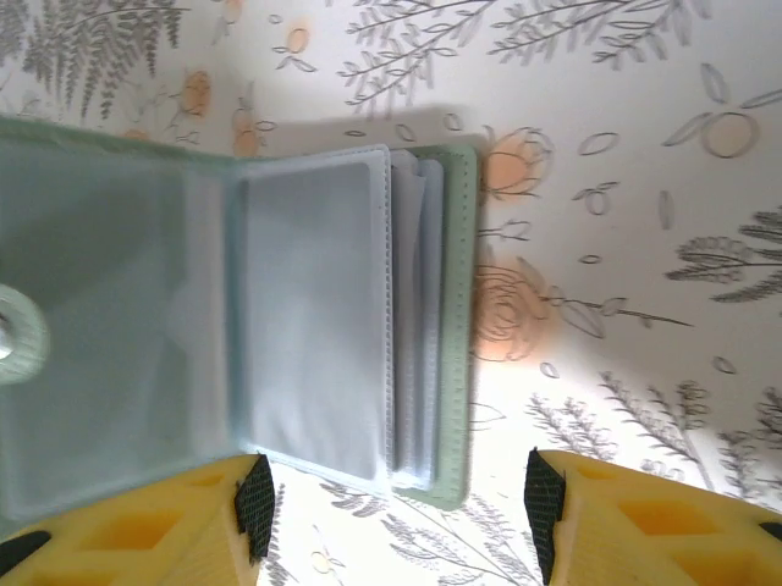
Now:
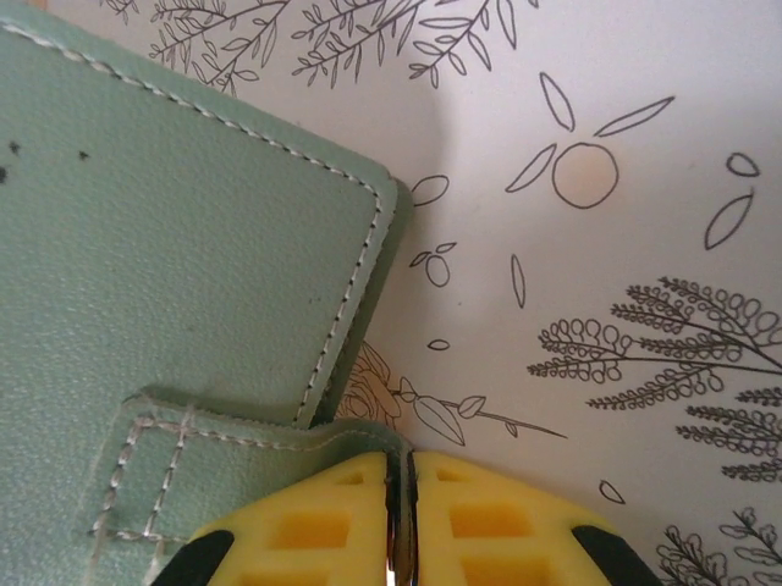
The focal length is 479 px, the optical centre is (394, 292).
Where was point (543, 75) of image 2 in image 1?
[704, 65]
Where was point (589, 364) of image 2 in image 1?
[716, 269]
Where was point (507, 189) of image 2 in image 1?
[664, 144]
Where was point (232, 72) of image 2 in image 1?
[430, 49]
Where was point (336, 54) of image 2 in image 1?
[531, 41]
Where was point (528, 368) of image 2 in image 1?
[665, 274]
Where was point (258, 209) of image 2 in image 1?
moved
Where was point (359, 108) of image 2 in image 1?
[546, 81]
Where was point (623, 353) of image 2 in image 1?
[745, 260]
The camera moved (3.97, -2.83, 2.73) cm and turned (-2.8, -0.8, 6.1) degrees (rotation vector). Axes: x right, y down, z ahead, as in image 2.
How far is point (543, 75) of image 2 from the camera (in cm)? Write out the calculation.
In image 1: (704, 65)
Lens distortion: small
With the camera's turn undone = (704, 65) rotated by (2.8, 0.8, -6.1) degrees = (694, 0)
Shift in x = 694 - 543 = 151 px
Pixels from centre = 694 - 394 = 300 px
Depth = (focal length · move right - pixels from centre · move ahead) / shift = (479 · 3.97 - 300 · 2.73) / 151 = (1901.63 - 819) / 151 = 1082.63 / 151 = 7.2 cm
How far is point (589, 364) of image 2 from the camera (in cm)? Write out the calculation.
In image 1: (716, 269)
Lens distortion: small
With the camera's turn undone = (716, 269) rotated by (2.8, 0.8, -6.1) degrees = (722, 210)
Shift in y = 210 - 364 = -154 px
Pixels from centre = 210 - 292 = -82 px
Depth = (focal length · move down - pixels from centre · move ahead) / shift = (479 · (-2.83) - (-82) · 2.73) / (-154) = (-1355.57 - (-223.86)) / (-154) = -1131.71 / (-154) = 7.3 cm
